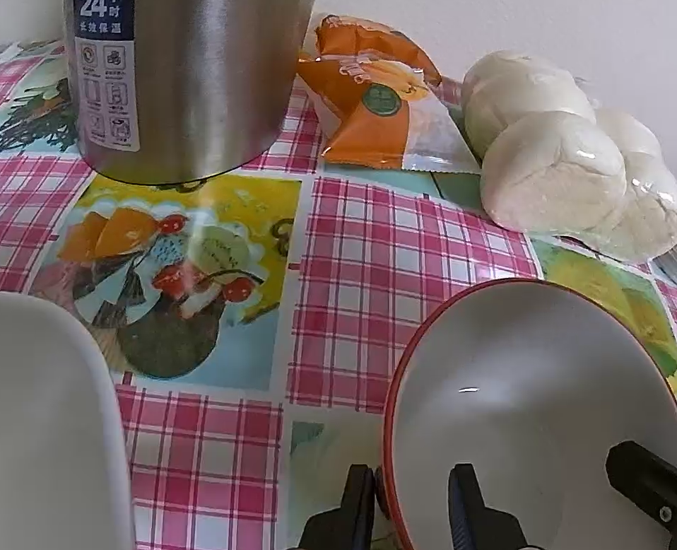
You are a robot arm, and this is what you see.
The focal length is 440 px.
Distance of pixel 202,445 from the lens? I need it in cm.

about 14.0 cm

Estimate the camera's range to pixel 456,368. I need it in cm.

about 14.4 cm

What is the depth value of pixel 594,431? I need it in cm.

about 13.7 cm

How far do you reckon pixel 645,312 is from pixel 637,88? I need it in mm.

about 264 mm

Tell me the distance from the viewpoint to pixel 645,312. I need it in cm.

about 23.0 cm

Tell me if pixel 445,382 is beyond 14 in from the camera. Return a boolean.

false

